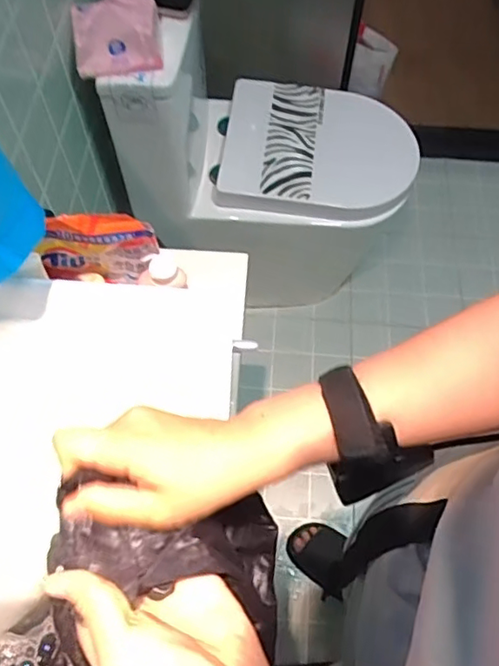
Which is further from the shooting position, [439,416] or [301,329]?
[301,329]

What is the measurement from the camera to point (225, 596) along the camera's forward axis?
0.32 meters

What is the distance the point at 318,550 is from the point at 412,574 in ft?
3.06

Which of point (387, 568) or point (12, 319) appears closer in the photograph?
point (387, 568)

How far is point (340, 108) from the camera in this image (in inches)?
52.05

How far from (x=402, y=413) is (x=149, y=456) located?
0.15m

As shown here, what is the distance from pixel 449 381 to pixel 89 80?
0.82 metres

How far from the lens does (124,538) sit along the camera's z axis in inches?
13.48

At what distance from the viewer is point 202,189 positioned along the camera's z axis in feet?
3.94

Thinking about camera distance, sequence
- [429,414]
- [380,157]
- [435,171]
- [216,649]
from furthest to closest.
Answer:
[435,171] → [380,157] → [429,414] → [216,649]

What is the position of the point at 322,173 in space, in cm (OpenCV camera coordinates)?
(18.5, -40.5, 144.3)

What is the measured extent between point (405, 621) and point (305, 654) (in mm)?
967

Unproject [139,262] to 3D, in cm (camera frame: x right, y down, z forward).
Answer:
(-11.8, -7.6, 61.5)

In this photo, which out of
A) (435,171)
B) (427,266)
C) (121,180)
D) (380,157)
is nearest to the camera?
(121,180)

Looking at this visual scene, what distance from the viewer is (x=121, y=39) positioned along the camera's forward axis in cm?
87.6

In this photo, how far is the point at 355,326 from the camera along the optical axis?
61.12 inches

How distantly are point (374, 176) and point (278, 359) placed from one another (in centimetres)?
53.1

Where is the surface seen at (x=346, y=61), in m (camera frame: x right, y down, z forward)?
(0.360, -1.006, 2.089)

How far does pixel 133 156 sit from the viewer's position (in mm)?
1063

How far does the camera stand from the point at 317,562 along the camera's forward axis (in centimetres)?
122.6

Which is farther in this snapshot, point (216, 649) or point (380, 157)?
point (380, 157)

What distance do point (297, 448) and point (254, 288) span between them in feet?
4.19

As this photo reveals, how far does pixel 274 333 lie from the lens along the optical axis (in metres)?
1.52
